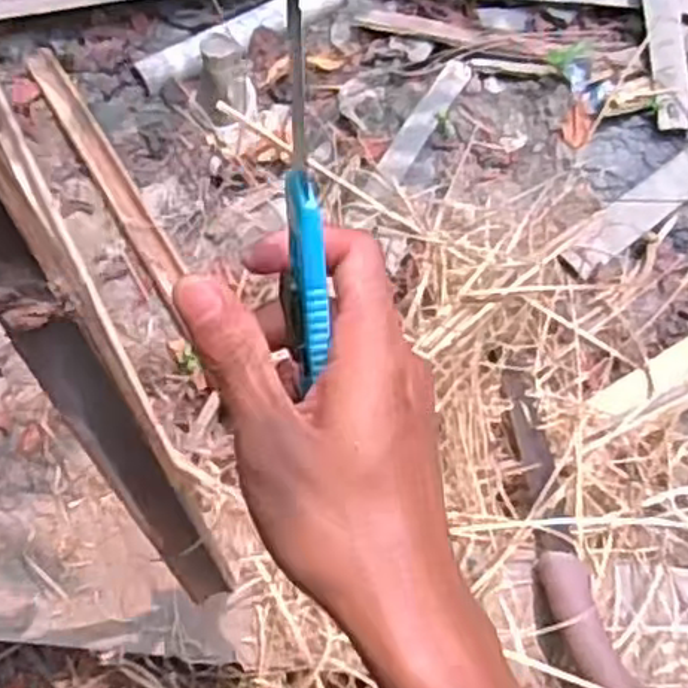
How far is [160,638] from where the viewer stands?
65.7 cm

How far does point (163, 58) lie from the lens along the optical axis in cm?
104.1

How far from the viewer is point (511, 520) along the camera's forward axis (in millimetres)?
700

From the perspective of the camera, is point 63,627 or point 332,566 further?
point 63,627

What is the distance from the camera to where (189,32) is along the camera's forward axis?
1.083 metres

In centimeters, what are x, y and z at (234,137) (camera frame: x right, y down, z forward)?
(-12.4, -23.4, 101.5)

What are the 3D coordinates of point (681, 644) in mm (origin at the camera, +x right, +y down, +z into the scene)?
(241, 215, 682)

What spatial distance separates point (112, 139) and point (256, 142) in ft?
0.551

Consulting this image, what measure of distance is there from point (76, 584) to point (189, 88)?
595mm

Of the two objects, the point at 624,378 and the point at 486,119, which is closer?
the point at 624,378

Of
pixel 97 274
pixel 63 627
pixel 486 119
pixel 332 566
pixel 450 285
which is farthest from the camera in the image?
pixel 486 119

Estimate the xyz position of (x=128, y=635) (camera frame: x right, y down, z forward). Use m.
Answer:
(-0.155, 0.208, 0.657)

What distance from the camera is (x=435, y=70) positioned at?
1.055 meters

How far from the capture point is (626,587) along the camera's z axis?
698mm

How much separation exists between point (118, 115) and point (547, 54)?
1.616 ft

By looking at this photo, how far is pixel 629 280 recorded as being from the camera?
0.928m

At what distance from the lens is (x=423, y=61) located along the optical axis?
3.521 feet

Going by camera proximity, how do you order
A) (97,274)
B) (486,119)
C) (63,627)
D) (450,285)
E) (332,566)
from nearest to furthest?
(332,566)
(63,627)
(450,285)
(97,274)
(486,119)

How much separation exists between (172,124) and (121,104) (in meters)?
0.068

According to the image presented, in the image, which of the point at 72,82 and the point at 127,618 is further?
the point at 72,82

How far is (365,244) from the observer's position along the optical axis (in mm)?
300

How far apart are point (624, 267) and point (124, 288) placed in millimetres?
506

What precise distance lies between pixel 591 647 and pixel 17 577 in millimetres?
406
